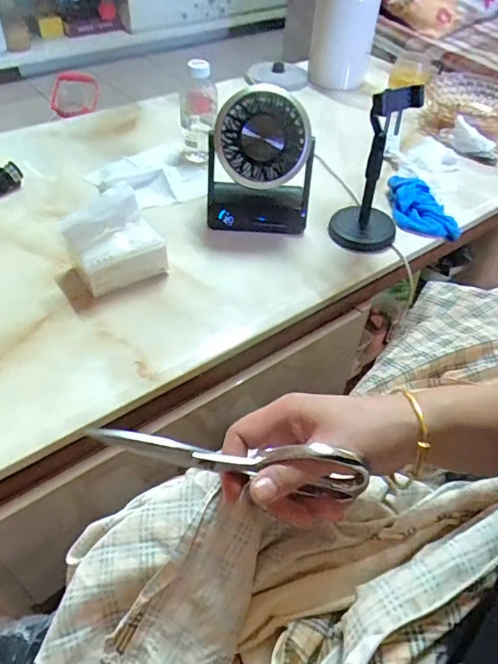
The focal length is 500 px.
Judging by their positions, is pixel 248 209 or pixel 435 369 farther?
pixel 248 209

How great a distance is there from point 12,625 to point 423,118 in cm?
117.9

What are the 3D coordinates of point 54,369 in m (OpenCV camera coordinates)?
(-0.238, 0.046, 0.612)

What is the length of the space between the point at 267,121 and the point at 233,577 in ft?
2.08

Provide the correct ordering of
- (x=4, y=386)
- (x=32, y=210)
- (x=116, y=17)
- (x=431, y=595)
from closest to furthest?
(x=431, y=595) < (x=4, y=386) < (x=32, y=210) < (x=116, y=17)

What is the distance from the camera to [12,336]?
65.1 cm

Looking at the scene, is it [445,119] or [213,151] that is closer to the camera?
[213,151]

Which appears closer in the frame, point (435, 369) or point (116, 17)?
point (435, 369)

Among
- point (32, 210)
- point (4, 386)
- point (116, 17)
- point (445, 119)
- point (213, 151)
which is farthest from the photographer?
point (116, 17)

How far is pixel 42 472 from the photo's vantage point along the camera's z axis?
552 millimetres

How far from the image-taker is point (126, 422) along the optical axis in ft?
1.98

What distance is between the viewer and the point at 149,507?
37.4 cm

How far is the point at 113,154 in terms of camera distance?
3.253 ft

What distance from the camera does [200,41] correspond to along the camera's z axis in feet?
7.79

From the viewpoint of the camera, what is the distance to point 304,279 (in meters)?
0.78

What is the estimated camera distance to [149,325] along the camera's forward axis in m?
0.67

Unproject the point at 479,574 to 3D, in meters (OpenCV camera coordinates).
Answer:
(0.144, 0.151, 0.312)

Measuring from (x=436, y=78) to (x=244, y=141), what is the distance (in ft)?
2.35

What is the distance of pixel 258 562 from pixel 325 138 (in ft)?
3.13

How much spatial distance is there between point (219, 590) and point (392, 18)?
1908 millimetres

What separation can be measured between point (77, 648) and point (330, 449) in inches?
8.75

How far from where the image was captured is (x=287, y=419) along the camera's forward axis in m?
0.34

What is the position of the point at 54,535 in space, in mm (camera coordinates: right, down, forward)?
(-329, 344, 843)
